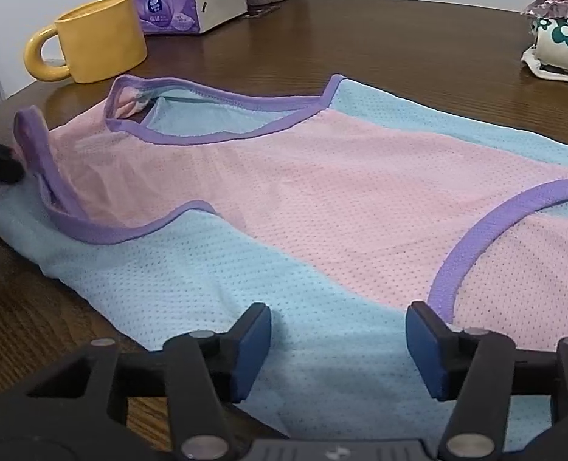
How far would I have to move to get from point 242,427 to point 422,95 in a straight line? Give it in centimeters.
26.6 centimeters
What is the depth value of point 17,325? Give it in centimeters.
19.8 centimeters
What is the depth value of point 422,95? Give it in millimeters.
316 millimeters
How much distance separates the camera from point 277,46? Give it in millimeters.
441 millimeters
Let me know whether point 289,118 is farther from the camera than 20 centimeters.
Yes
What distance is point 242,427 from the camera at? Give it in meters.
0.148 meters
